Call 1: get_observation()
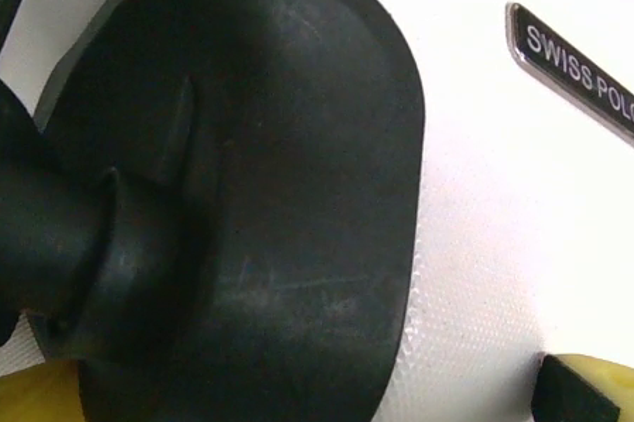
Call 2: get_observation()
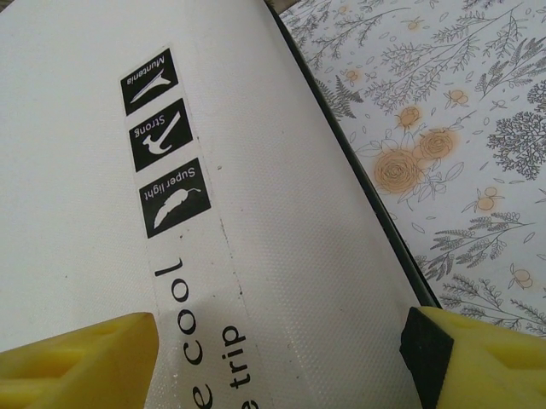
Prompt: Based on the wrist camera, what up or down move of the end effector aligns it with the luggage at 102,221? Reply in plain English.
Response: The luggage at 102,221 is 0.9 cm up.

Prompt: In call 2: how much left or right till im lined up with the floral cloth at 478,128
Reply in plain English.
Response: Around 17.5 cm right.

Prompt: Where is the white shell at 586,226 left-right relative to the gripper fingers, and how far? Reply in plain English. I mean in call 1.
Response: Probably 5.4 cm right.

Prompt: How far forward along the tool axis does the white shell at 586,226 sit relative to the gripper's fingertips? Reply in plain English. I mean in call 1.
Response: Something like 2.6 cm.

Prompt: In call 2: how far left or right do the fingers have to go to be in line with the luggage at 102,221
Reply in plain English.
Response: Best guess: 7.1 cm left.

